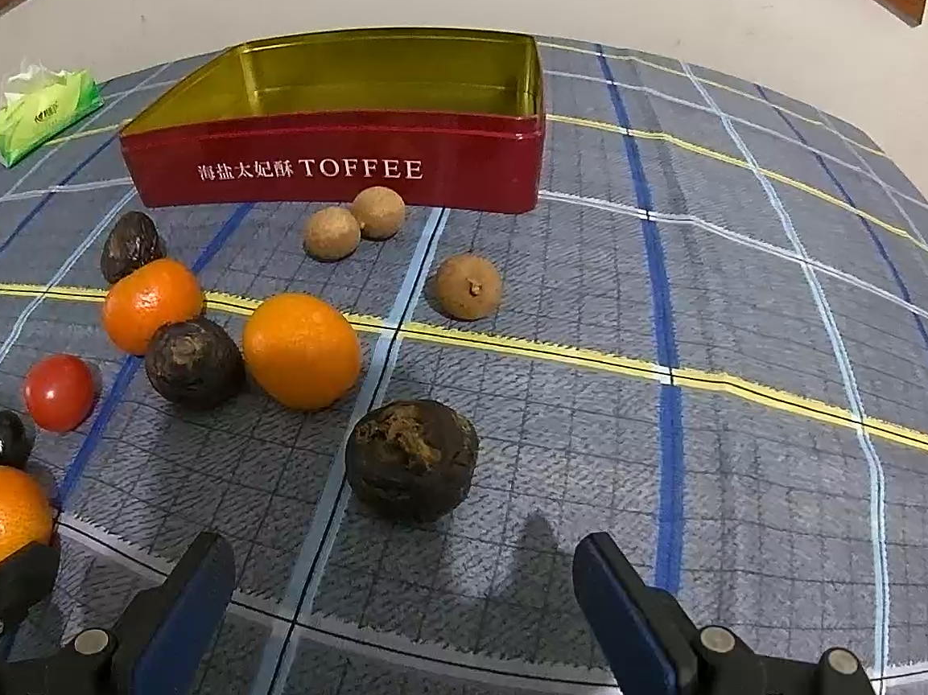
**Question:** Would the green tissue pack survive a crop that discards the right half of the image?
**Answer:** yes

**Question:** Which should a helper touch first if told to work through the objects from right to left in this photo, the green tissue pack or the dark wrinkled fruit @ (x=413, y=453)?
**Answer:** the dark wrinkled fruit

**Question:** If the camera focused exactly on the red fruit @ (x=59, y=391), would the green tissue pack be blurred because it lies in front of the focus or behind the focus?
**Answer:** behind the focus

**Question:** Using a heat-style depth colormap where near is light and far is dark, would the red fruit @ (x=59, y=391) or the green tissue pack be the darker patch? Answer the green tissue pack or the red fruit @ (x=59, y=391).
**Answer:** the green tissue pack

**Question:** If every pixel's y is replaced by the image height minus y, which side of the dark wrinkled fruit @ (x=413, y=453) does the red fruit @ (x=59, y=391) land on, right or left?
**Answer:** left

